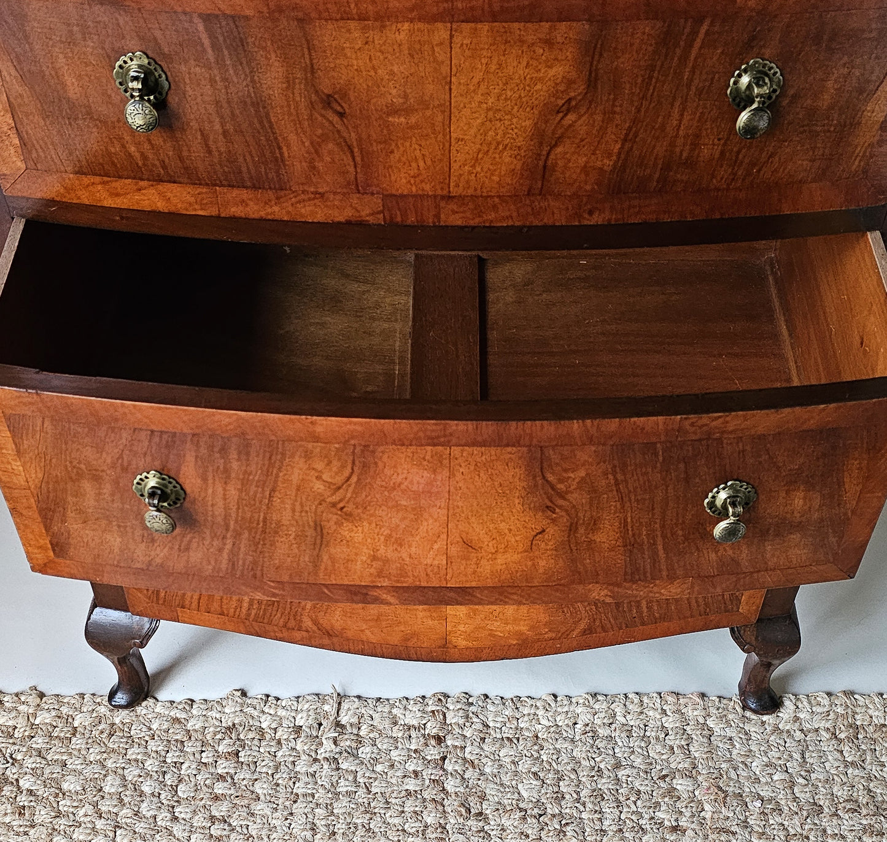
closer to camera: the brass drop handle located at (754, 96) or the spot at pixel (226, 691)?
the brass drop handle located at (754, 96)
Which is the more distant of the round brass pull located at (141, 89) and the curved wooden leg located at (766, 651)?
the curved wooden leg
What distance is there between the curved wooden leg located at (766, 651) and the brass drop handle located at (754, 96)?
0.55 m
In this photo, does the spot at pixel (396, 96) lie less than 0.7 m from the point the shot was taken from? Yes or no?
no
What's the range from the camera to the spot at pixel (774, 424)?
1.30 m
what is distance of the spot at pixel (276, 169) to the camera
1.33 m
